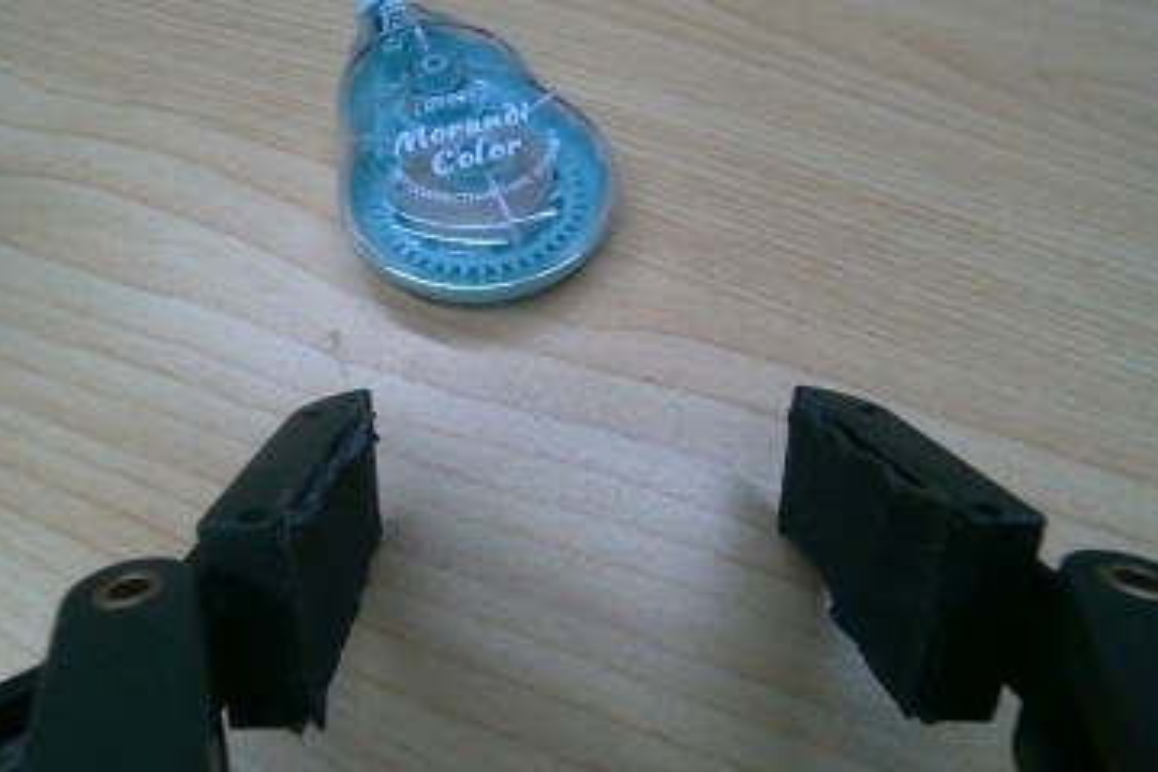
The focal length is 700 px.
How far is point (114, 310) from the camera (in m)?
0.129
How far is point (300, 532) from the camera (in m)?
0.063
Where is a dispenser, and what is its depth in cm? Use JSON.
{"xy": [480, 178], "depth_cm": 12.5}
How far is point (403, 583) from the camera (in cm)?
10.4
